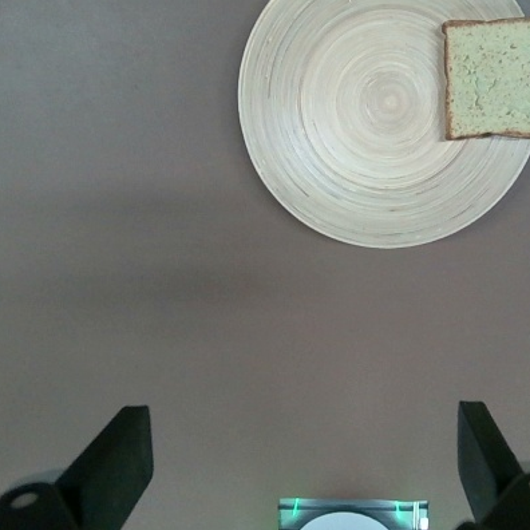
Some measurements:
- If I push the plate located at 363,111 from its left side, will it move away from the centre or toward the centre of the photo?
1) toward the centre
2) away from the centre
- 2)
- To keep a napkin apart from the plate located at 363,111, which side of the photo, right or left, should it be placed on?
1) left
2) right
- 1)
